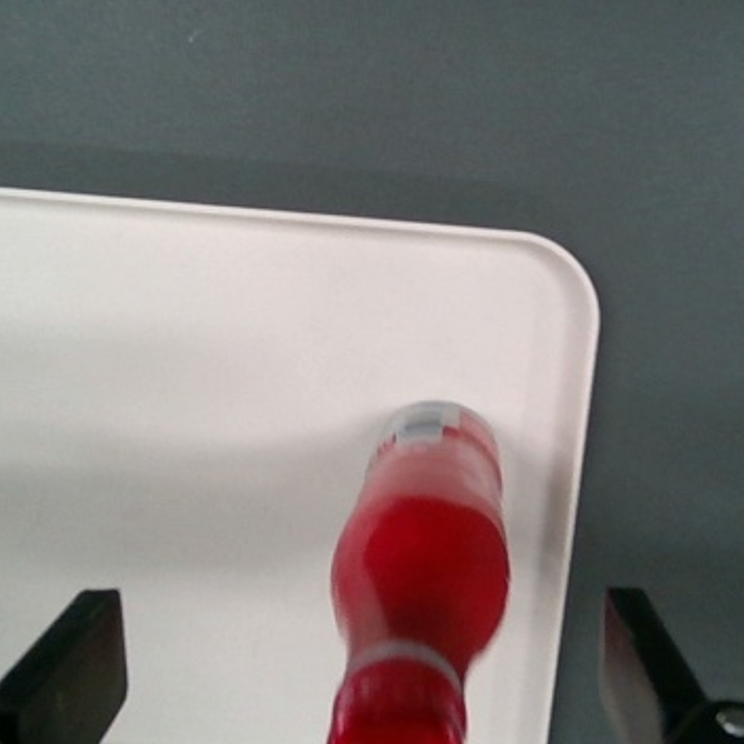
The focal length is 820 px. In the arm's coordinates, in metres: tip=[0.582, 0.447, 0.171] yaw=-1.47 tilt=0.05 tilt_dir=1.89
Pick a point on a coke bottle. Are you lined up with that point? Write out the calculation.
Coke bottle: pixel (418, 629)
Spot straight below the gripper: (405, 392)
Gap right in the picture ≈ 0.010 m
Gap up in the picture ≈ -0.026 m
Picture right, in the arm's axes = (cos(yaw), sin(yaw)) = (cos(-1.47), sin(-1.47)) = (0.101, -0.995)
Picture up, in the arm's axes = (-sin(yaw), cos(yaw)) = (0.995, 0.101)
Move = gap right · picture right + gap up · picture up = 0.010 · (0.101, -0.995) + (-0.026) · (0.995, 0.101) = (-0.025, -0.013) m
New position = tip + move = (0.582, 0.447) + (-0.025, -0.013) = (0.557, 0.434) m
Distance to move = √((-0.025)² + (-0.013)²) = 0.028 m
Lined up (within 0.02 m)? 0.028 ≥ 0.02, so no
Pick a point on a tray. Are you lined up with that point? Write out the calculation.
Tray: pixel (41, 454)
Spot straight below the gripper: (405, 392)
Gap right in the picture ≈ -0.158 m
Gap up in the picture ≈ -0.025 m
Picture right, in the arm's axes = (cos(yaw), sin(yaw)) = (cos(-1.47), sin(-1.47)) = (0.101, -0.995)
Picture up, in the arm's axes = (-sin(yaw), cos(yaw)) = (0.995, 0.101)
Move = gap right · picture right + gap up · picture up = -0.158 · (0.101, -0.995) + (-0.025) · (0.995, 0.101) = (-0.041, 0.155) m
New position = tip + move = (0.582, 0.447) + (-0.041, 0.155) = (0.541, 0.602) m
Distance to move = √((-0.041)² + 0.155²) = 0.160 m
Lined up (within 0.02 m)? 0.160 ≥ 0.02, so no
